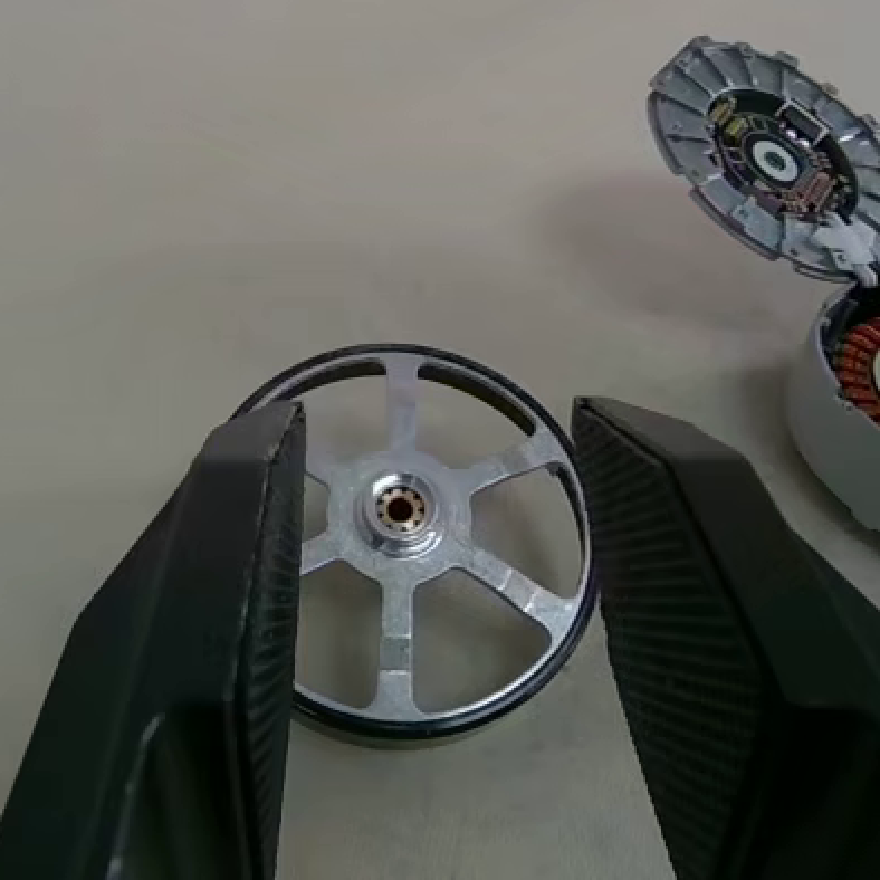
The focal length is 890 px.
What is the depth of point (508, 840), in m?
0.161
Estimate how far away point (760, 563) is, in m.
0.068
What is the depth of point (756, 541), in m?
0.070
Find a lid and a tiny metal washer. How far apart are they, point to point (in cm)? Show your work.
Lid: pixel (794, 175), depth ≈ 27.2 cm
Tiny metal washer: pixel (400, 505), depth ≈ 18.3 cm
Gap across the image ≈ 15.4 cm
Depth gap = 27.2 - 18.3 = 8.9 cm
Total distance = √(gap across the image² + depth gap²) = √(15.4² + 8.9²) = 17.8 cm
